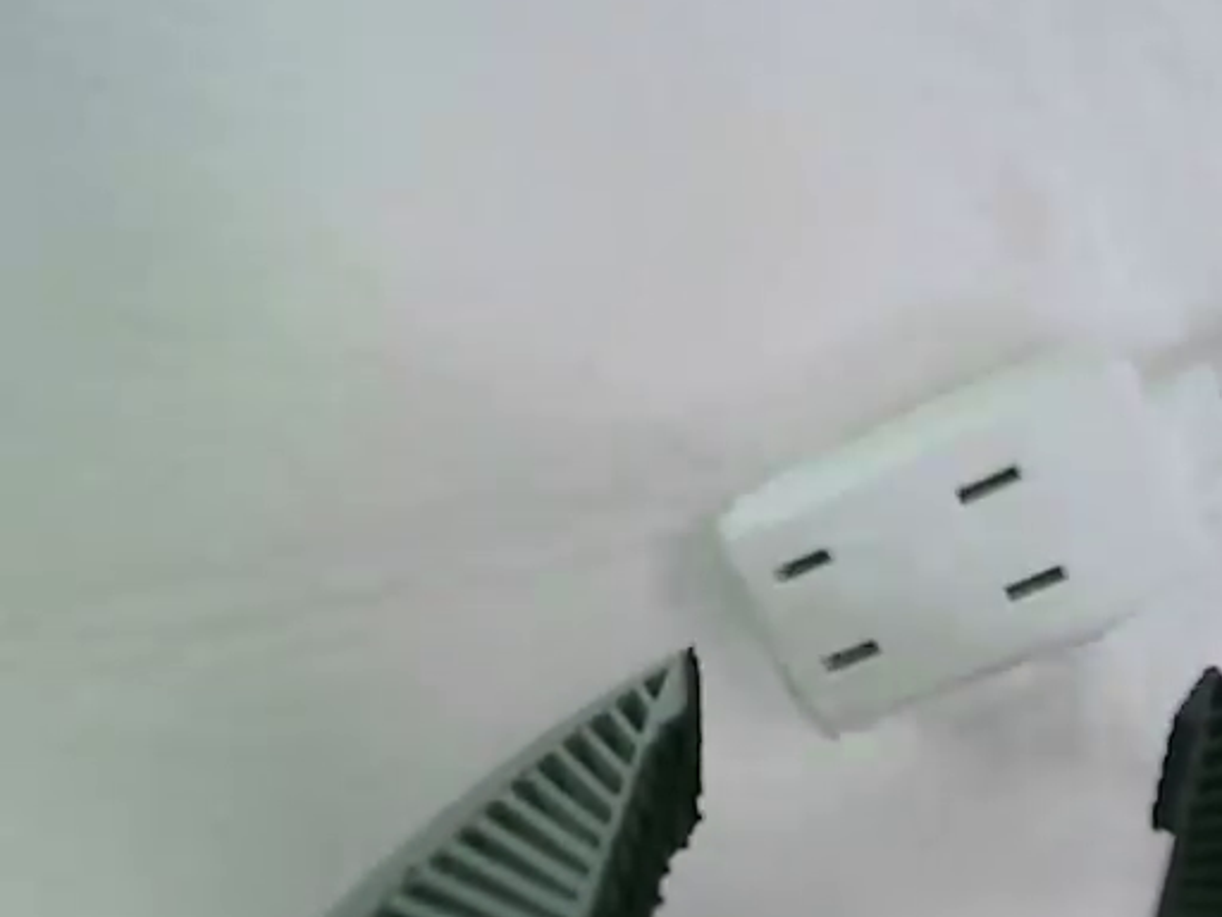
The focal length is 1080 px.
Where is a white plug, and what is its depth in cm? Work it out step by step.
Location: (979, 536)
Edges: (945, 396), (1048, 650)
Span in pixels = √((1048 - 945)² + (650 - 396)²) = 274 px
Physical span ≈ 3.2 cm
Depth = focal length × physical span / span in pixels = 1080 × 3.2 / 274 = 12.6 cm
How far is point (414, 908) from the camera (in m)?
0.092
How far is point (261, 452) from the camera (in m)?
0.155
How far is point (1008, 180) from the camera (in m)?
0.134
